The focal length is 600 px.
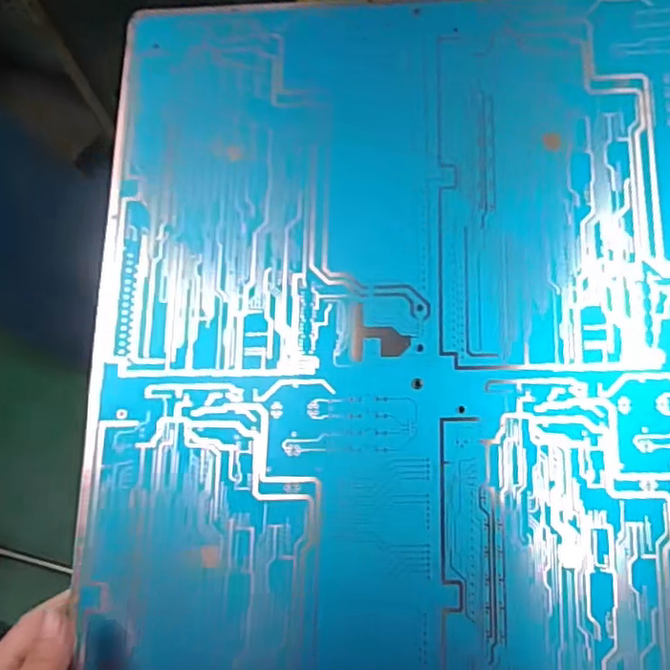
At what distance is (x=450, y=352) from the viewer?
35.0 cm

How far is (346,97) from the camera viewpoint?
0.41 meters

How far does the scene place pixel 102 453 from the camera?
0.38 m

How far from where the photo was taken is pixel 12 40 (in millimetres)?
1456

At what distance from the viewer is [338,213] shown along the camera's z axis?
0.39 metres

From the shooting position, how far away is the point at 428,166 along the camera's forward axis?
15.18 inches

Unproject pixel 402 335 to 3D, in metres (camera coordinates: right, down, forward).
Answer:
(0.043, 0.002, 0.360)

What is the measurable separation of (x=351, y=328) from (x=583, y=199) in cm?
16.1

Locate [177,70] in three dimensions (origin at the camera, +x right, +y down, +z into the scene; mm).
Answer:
(-97, -168, 438)

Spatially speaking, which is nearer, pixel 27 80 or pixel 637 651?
pixel 637 651

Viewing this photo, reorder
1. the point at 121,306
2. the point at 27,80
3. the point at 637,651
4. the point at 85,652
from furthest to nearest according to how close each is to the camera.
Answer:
the point at 27,80
the point at 121,306
the point at 85,652
the point at 637,651

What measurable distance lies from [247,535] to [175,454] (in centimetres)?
6.5

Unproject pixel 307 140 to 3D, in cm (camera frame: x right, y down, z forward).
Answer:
(-1.3, -12.1, 40.9)

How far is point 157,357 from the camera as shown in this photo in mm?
388

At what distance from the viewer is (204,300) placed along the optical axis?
39.3 cm

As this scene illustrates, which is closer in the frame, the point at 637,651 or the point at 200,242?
the point at 637,651

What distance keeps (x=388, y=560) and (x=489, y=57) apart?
31.8cm

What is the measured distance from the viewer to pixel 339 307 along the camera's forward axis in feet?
1.23

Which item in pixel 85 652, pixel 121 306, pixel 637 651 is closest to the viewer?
pixel 637 651

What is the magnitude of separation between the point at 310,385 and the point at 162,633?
16.2 centimetres

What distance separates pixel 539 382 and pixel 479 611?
133mm

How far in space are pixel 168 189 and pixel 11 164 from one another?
95.3 cm

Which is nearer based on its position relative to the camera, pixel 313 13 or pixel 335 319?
pixel 335 319
